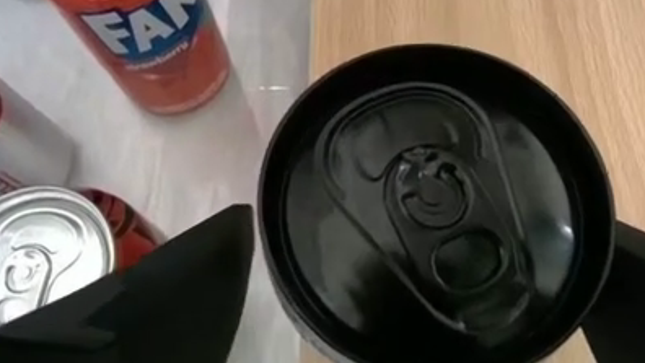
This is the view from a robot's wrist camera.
If the arm drove the camera straight at either of the silver-topped can @ (30, 251) or the black can @ (438, 210) at the same speed, which would leave more time to stop before impact?
The silver-topped can.
In the camera view, does sliding the black can @ (438, 210) toward the silver-topped can @ (30, 251) mean moving it left or right?
Left.
Making a two-panel strip of the silver-topped can @ (30, 251) and the black can @ (438, 210) arranged as they are in the photo, which panel goes on the right, the silver-topped can @ (30, 251) or the black can @ (438, 210)?
The black can.
